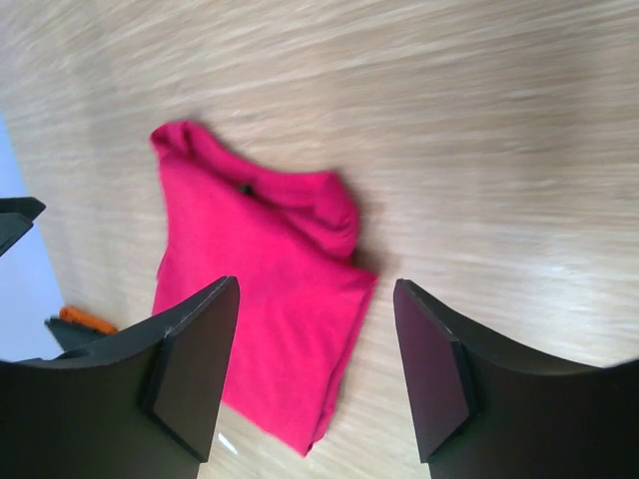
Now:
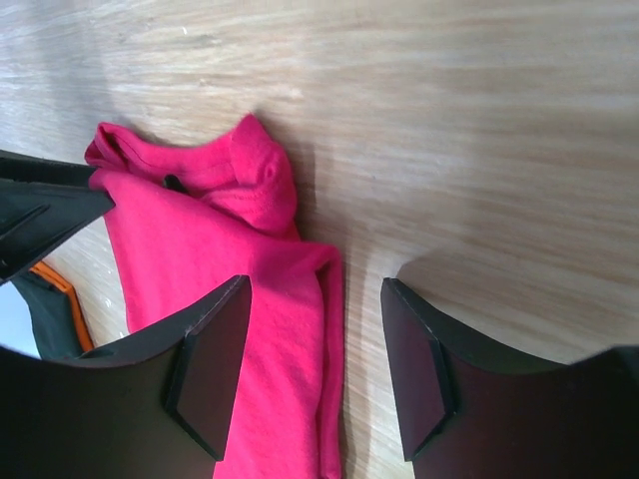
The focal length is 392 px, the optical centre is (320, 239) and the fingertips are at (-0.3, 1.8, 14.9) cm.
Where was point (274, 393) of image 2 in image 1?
[306, 356]
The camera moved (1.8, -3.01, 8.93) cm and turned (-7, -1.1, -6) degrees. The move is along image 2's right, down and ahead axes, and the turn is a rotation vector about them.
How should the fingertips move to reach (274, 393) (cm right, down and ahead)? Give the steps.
Same point in image 1: (306, 356)
Lens distortion: small
Corrected for the turn = (306, 356) rotated by (7, 1.1, 6) degrees = (304, 304)
Parallax in y = 304 - 393 = -89 px
Pixels from centre = 304 - 239 = 65 px
Depth = (focal length · move down - pixels from centre · move ahead) / parallax = (392 · (-3.01) - 65 · 8.93) / (-89) = (-1179.92 - 580.45) / (-89) = -1760.37 / (-89) = 19.8 cm
Right of the camera = (x - centre x) · depth / focal length = (274 - 320) · 19.8 / 392 = -2.3 cm
Down from the camera = (y - centre y) · depth / focal length = (393 - 239) · 19.8 / 392 = 7.8 cm
From the fingertips = (right, down, depth) - fingertips = (-2.3, 7.8, 19.8) - (-0.3, 1.8, 14.9) = (-2.0, 6.0, 4.9) cm
Is that point where the fingertips would close? no
